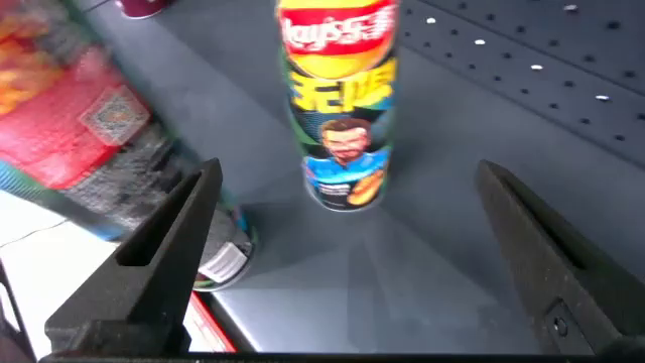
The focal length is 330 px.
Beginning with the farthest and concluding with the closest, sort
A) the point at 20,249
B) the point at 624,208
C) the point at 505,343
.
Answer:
the point at 20,249, the point at 624,208, the point at 505,343

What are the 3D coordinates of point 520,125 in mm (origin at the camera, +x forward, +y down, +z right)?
(275, -48, 166)

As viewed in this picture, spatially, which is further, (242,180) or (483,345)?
(242,180)

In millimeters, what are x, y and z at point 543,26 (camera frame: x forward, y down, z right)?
(233, -111, 158)

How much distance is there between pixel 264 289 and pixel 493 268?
152 millimetres

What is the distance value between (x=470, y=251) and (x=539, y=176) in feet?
0.28

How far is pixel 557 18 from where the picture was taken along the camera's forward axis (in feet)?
0.73

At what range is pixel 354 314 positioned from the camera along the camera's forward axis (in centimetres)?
21.0

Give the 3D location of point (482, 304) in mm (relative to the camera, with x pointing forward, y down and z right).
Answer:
(206, 76, 101)

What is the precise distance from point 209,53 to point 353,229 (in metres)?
0.26

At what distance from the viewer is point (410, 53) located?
33.1cm

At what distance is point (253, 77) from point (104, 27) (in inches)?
9.33

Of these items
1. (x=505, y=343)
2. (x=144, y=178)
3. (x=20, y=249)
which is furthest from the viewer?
(x=20, y=249)

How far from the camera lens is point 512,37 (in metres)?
0.25

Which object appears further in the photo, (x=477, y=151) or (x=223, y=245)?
(x=477, y=151)

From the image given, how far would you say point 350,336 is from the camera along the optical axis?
0.20m

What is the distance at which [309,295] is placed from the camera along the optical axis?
21.8 cm

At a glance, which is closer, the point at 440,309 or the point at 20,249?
the point at 440,309

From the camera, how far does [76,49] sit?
0.10 m

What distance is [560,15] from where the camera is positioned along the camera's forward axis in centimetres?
22.2

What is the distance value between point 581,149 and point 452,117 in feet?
0.33

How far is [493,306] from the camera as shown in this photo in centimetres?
20.5

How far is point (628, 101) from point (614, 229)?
0.289ft
